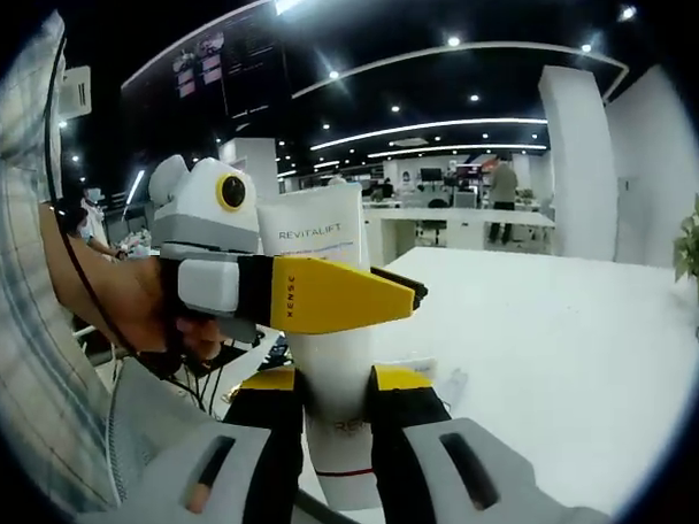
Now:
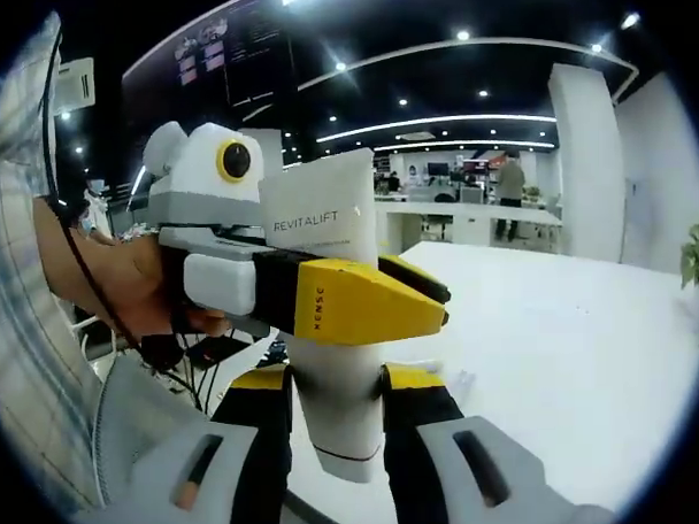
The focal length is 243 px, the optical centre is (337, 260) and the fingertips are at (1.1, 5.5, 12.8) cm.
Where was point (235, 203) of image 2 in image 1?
[232, 229]
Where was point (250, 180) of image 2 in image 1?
[246, 209]
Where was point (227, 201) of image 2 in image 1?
[225, 227]
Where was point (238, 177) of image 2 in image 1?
[235, 206]
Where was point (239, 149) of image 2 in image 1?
[235, 182]
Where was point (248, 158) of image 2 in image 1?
[243, 189]
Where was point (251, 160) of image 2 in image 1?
[245, 191]
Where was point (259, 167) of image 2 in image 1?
[253, 196]
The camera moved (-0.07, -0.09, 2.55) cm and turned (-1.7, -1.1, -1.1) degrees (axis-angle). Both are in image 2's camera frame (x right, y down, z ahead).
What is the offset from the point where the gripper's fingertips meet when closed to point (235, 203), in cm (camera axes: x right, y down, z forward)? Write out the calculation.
Match in image 1: (232, 229)
Lens distortion: too large to triangulate
Depth ≈ 13.8 cm
Right of the camera ≈ -6.3 cm
Down from the camera ≈ -3.5 cm
Offset = (right, down, depth) - fingertips = (-6.3, -3.5, 13.8) - (1.1, 5.5, 12.8) = (-7.4, -9.0, 1.0) cm
Between the fingers? no
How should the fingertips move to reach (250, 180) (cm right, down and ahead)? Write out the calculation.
Match in image 1: (246, 209)
Lens distortion: too large to triangulate
Depth ≈ 14.4 cm
Right of the camera ≈ -5.6 cm
Down from the camera ≈ -5.1 cm
Offset = (right, down, depth) - fingertips = (-5.6, -5.1, 14.4) - (1.1, 5.5, 12.8) = (-6.7, -10.6, 1.6) cm
Between the fingers? no
